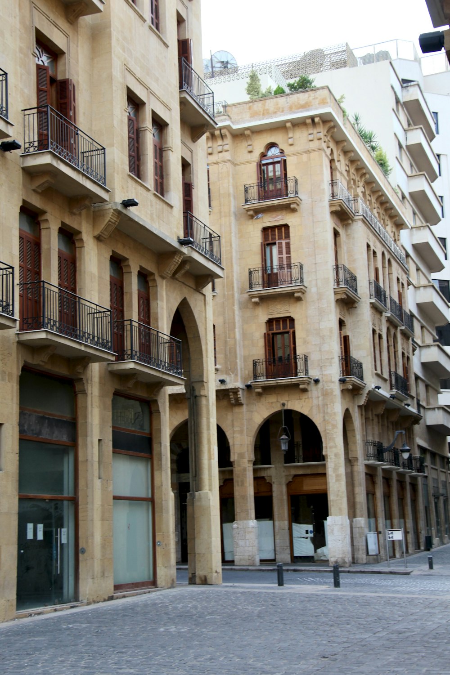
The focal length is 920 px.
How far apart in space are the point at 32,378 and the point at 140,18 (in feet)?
38.0

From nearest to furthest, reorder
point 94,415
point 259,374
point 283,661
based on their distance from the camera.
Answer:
point 283,661 → point 94,415 → point 259,374

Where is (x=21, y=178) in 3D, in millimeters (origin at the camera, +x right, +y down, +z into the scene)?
(-4276, -3343, 19297)

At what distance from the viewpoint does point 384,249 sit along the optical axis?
170 feet

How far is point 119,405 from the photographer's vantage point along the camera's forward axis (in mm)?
23188

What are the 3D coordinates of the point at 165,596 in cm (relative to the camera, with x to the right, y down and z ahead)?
(-141, 614, 2170)

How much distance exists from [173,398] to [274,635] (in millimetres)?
27078

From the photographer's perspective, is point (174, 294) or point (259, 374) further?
point (259, 374)

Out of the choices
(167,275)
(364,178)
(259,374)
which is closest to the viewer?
(167,275)

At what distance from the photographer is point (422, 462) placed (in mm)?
58375

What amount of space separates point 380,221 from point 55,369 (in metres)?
36.5

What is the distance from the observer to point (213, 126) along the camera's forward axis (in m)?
30.2

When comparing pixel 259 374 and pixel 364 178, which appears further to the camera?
pixel 364 178

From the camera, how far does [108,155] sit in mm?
22906

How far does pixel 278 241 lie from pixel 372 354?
791 centimetres

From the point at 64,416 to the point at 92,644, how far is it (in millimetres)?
7521

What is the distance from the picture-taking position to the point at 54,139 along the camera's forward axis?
2058cm

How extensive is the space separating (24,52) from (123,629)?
12315mm

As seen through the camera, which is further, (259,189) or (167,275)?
(259,189)

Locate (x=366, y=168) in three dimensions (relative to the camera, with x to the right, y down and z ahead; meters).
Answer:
(7.42, -8.87, 48.06)

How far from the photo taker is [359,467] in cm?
4266

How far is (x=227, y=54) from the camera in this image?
61.2 metres

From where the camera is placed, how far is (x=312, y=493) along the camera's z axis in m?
41.3
